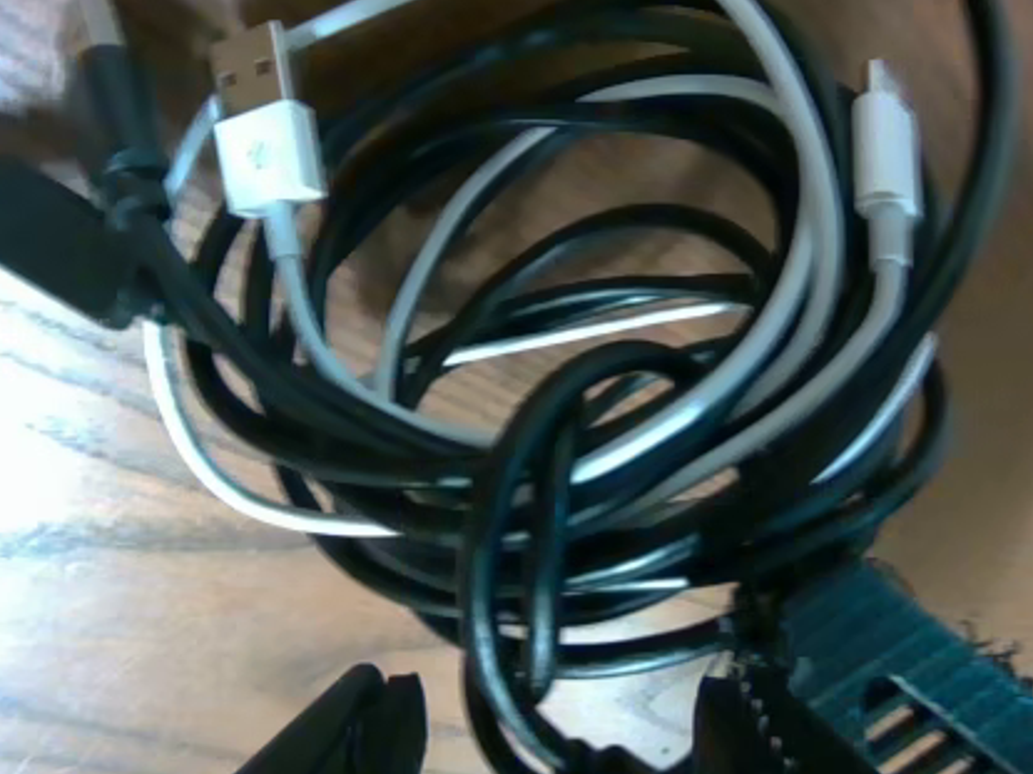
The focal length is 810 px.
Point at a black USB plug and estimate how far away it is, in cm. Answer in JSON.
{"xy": [16, 215], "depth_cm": 10.8}
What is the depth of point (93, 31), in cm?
11.5
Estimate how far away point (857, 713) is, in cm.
9.9
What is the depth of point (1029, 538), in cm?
38.4
